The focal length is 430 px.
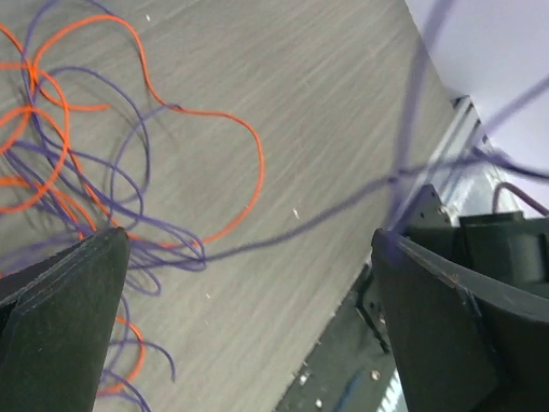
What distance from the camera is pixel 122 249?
14.4cm

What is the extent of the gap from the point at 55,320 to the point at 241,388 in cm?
24.5

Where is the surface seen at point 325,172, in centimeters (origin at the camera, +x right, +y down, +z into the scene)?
(4.8, -3.2, 40.3)

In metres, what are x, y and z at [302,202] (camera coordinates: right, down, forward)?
(0.025, -0.004, 0.378)

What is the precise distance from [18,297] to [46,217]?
173mm

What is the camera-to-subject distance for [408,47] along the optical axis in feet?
1.780

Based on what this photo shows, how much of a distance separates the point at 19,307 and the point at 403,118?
0.494m

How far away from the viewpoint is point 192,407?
0.286 meters

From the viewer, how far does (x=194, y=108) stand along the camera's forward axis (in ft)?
1.026

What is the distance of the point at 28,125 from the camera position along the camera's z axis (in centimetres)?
23.5

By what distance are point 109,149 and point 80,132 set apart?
2.0cm

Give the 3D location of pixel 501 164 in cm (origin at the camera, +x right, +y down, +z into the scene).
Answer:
(35.2, -6.5, 66.4)

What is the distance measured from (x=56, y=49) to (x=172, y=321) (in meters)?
0.188

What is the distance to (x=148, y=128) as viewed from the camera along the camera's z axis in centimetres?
28.5

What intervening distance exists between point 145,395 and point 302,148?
0.771 ft

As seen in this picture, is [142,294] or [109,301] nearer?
[109,301]

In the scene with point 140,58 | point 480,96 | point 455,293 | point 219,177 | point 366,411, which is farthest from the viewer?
point 480,96

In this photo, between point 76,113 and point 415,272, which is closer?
point 415,272

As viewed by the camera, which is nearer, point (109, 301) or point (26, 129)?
point (109, 301)

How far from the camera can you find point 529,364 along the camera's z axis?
0.224 feet

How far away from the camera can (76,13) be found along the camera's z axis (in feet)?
0.851

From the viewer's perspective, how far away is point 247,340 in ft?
1.056

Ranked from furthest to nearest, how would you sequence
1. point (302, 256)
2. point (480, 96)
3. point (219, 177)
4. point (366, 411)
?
point (480, 96)
point (366, 411)
point (302, 256)
point (219, 177)
